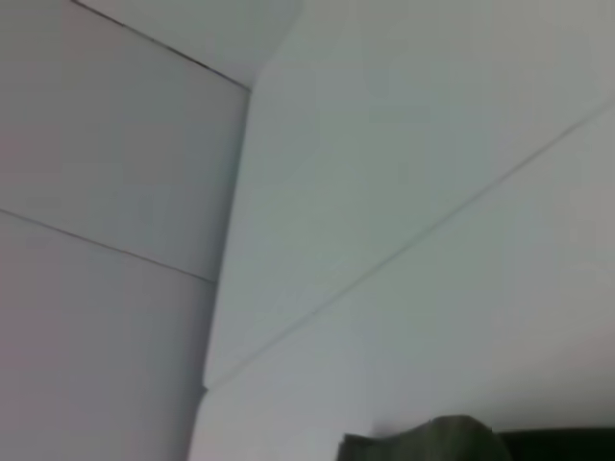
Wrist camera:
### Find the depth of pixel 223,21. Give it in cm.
About 96.8 cm

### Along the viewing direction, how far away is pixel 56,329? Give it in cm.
About 76.1 cm

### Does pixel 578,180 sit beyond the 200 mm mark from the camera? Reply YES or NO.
YES

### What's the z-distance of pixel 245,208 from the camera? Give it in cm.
About 87.5 cm

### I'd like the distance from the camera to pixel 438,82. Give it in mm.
About 478 mm

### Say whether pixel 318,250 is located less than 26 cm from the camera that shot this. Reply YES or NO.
NO

